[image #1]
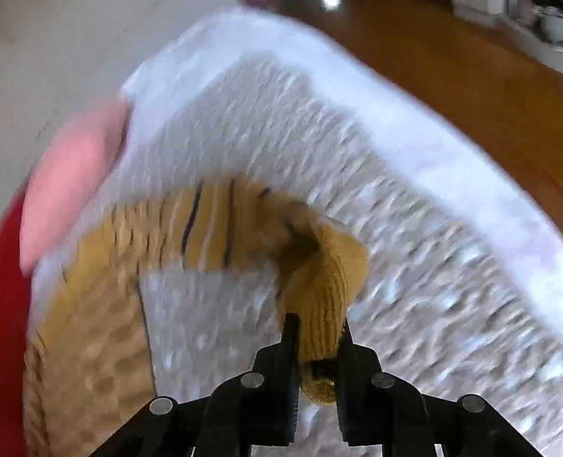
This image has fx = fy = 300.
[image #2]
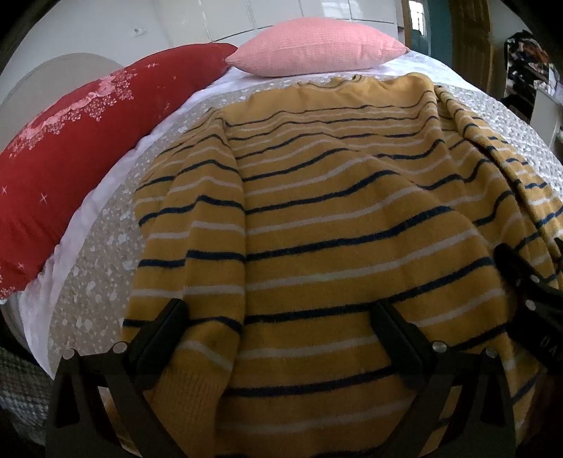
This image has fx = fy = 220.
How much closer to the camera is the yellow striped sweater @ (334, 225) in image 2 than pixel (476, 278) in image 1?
2.6 centimetres.

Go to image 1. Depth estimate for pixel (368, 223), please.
21.6 centimetres.

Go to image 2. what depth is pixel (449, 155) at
13.6 centimetres.

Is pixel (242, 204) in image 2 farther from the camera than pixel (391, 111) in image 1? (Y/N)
N.

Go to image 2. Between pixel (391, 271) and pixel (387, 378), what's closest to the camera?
Pixel (387, 378).

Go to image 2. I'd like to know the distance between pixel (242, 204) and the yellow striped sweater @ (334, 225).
6.8 centimetres.

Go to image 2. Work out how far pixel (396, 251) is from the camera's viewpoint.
11.2 centimetres.

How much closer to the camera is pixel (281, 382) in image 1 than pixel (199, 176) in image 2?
7.5 centimetres.

